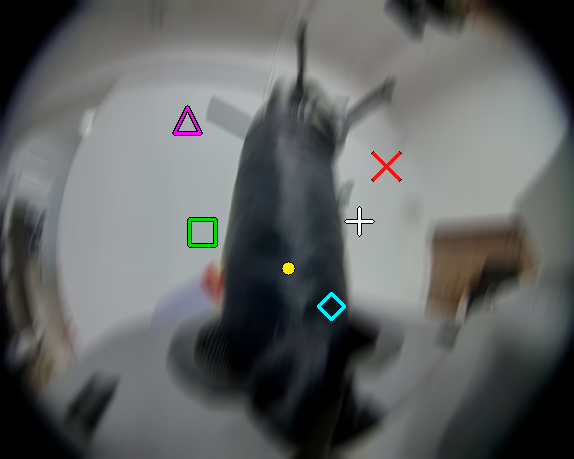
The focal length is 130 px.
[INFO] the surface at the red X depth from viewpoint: 40.2 inches.
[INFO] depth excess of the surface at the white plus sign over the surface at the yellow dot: 28.3 inches.
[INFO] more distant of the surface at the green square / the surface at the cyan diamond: The surface at the green square.
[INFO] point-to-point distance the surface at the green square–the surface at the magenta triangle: 21.9 inches.
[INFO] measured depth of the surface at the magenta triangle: 17.9 inches.
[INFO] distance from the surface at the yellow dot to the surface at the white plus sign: 33.3 inches.
